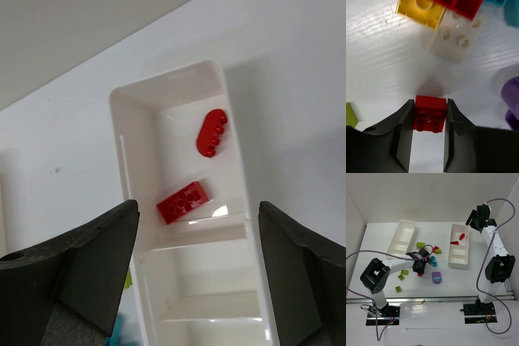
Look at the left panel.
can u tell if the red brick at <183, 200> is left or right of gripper Left
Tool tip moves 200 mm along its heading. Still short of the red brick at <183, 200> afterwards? No
